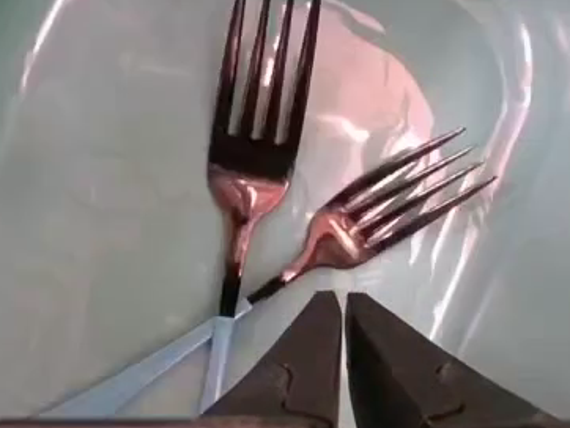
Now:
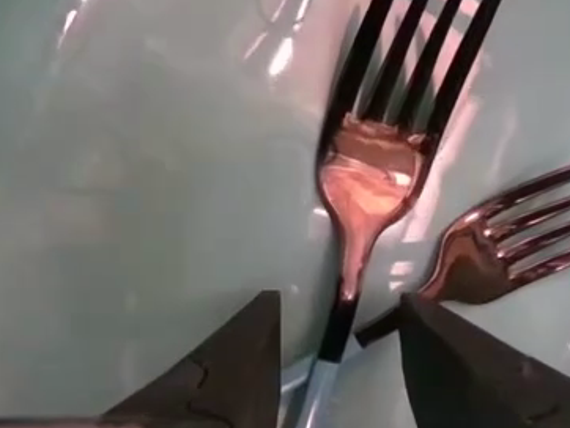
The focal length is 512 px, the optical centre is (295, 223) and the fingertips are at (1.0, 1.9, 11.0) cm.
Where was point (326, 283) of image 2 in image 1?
[220, 260]
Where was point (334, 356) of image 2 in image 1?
[229, 313]
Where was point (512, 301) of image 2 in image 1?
[372, 264]
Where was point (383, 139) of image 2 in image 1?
[254, 152]
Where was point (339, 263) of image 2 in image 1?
[229, 246]
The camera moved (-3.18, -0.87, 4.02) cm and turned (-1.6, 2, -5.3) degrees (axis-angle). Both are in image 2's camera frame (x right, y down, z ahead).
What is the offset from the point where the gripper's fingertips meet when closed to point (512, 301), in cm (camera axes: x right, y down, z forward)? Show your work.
In image 1: (372, 264)
Lens distortion: small
Corrected for the turn = (372, 264) rotated by (1.6, -2, 5.3) degrees = (350, 256)
Parallax in x = 350 - 512 = -162 px
Pixels from centre = 350 - 295 = 55 px
Depth = (focal length × move right - pixels from centre × move ahead) / parallax = (512 × (-3.18) - 55 × 4.02) / (-162) = (-1628.16 - 221.1) / (-162) = -1849.26 / (-162) = 11.4 cm
Right of the camera = (x - centre x) × depth / focal length = (512 - 295) × 11.4 / 512 = 4.8 cm
Down from the camera = (y - centre y) × depth / focal length = (301 - 223) × 11.4 / 512 = 1.7 cm
Offset = (right, down, depth) - fingertips = (4.8, 1.7, 11.4) - (1.0, 1.9, 11.0) = (3.8, -0.2, 0.4) cm
Between the fingers? maybe
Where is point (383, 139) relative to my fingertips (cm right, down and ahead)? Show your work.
In image 1: (254, 152)
Lens distortion: small
Corrected for the turn = (254, 152) rotated by (1.6, -2, 5.3) degrees = (243, 133)
Parallax in x = 243 - 383 = -140 px
Pixels from centre = 243 - 295 = -52 px
Depth = (focal length × move right - pixels from centre × move ahead) / parallax = (512 × (-3.18) - (-52) × 4.02) / (-140) = (-1628.16 - (-209.04)) / (-140) = -1419.12 / (-140) = 10.1 cm
Right of the camera = (x - centre x) × depth / focal length = (383 - 295) × 10.1 / 512 = 1.7 cm
Down from the camera = (y - centre y) × depth / focal length = (139 - 223) × 10.1 / 512 = -1.7 cm
Offset = (right, down, depth) - fingertips = (1.7, -1.7, 10.1) - (1.0, 1.9, 11.0) = (0.7, -3.6, -0.9) cm
Between the fingers? no
